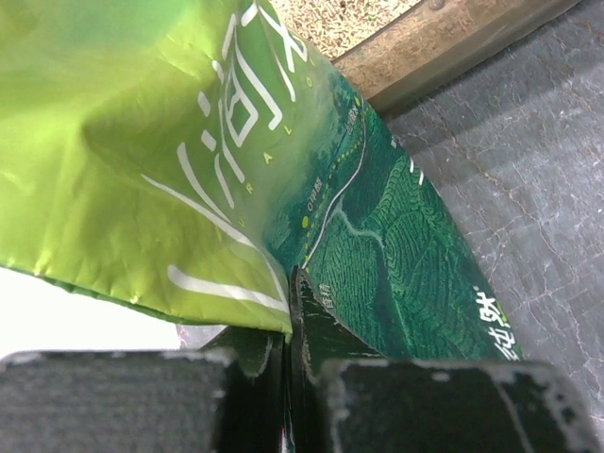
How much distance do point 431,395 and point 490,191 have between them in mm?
259

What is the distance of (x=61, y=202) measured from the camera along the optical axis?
0.066 meters

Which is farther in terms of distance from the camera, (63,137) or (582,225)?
(582,225)

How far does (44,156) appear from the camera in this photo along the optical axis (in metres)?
0.068

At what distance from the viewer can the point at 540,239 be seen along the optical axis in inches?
9.64

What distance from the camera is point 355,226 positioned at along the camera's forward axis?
18.5 centimetres

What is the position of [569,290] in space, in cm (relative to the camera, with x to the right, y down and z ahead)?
(15.5, 3.7, 23.6)

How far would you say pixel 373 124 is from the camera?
215 millimetres

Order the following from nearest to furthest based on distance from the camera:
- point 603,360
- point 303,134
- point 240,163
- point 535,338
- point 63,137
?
point 63,137, point 240,163, point 303,134, point 603,360, point 535,338

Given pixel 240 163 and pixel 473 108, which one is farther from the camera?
pixel 473 108

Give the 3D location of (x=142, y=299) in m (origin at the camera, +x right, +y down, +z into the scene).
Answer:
(-0.028, 0.013, 0.071)

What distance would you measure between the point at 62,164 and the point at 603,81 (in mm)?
258

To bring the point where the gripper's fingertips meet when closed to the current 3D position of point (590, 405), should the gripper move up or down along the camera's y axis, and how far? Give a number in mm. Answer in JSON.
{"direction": "down", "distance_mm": 84}

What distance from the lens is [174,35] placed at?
0.355 ft

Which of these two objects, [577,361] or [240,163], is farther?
[577,361]

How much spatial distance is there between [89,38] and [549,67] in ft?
0.790

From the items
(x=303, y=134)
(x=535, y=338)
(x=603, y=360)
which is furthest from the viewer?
(x=535, y=338)

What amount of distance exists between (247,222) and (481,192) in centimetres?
19.9

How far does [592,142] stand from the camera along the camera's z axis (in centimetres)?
22.3

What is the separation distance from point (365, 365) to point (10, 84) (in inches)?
3.23

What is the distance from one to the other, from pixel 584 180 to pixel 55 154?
254 millimetres

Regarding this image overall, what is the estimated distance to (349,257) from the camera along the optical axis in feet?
0.583

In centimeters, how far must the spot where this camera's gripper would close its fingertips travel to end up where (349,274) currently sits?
3.6

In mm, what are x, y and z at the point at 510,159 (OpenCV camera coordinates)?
(128, -41, 252)

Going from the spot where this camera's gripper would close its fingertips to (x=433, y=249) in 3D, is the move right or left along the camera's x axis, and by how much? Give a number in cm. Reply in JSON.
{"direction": "right", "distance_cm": 7.4}

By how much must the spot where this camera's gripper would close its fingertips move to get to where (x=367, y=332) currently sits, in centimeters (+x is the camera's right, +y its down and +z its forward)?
(3.2, 2.5, 2.1)

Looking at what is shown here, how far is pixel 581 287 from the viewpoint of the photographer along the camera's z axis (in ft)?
0.762
